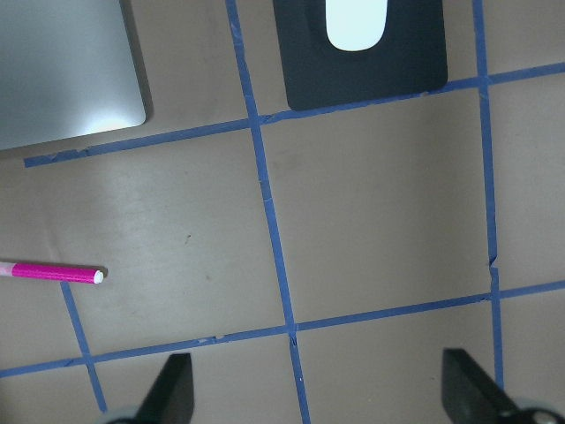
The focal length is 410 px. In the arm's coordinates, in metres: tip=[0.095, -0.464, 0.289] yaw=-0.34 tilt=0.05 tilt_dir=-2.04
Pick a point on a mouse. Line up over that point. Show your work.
Mouse: at (357, 25)
Spot straight below the gripper: (297, 222)
Error right in the image ≈ 0.060 m
Error up in the image ≈ 0.196 m
Image right, in the arm's axes = (cos(yaw), sin(yaw)) = (cos(-0.34), sin(-0.34)) = (0.943, -0.333)
Image up, in the arm's axes = (-sin(yaw), cos(yaw)) = (0.333, 0.943)
Move = error right · image right + error up · image up = 0.060 · (0.943, -0.333) + 0.196 · (0.333, 0.943) = (0.122, 0.165) m
New position = tip + move = (0.095, -0.464) + (0.122, 0.165) = (0.217, -0.299) m
Length of the move = √(0.122² + 0.165²) = 0.205 m
Lined up already (within 0.02 m)? 0.205 ≥ 0.02, so no
